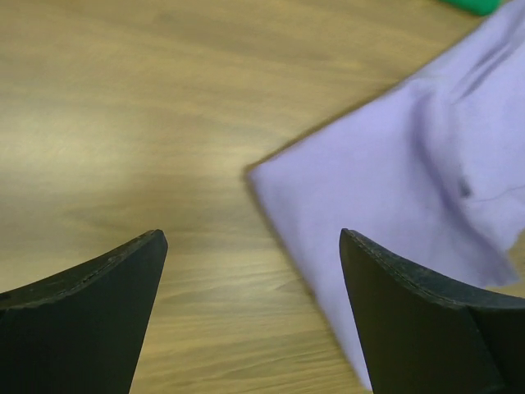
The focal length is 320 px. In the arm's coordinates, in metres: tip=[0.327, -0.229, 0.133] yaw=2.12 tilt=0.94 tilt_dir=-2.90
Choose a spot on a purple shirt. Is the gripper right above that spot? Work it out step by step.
Purple shirt: at (394, 205)
Where the gripper would land: (203, 221)
Gap right in the picture ≈ 0.194 m
Gap up in the picture ≈ 0.008 m
Picture right, in the arm's axes = (cos(yaw), sin(yaw)) = (cos(2.12), sin(2.12)) = (-0.522, 0.853)
Picture up, in the arm's axes = (-sin(yaw), cos(yaw)) = (-0.853, -0.522)
Move = gap right × picture right + gap up × picture up = 0.194 × (-0.522, 0.853) + 0.008 × (-0.853, -0.522) = (-0.108, 0.161) m
Goal = tip + move = (0.327, -0.229) + (-0.108, 0.161) = (0.219, -0.068) m
Length of the move = √((-0.108)² + 0.161²) = 0.194 m
Lined up (within 0.02 m)? 0.194 ≥ 0.02, so no
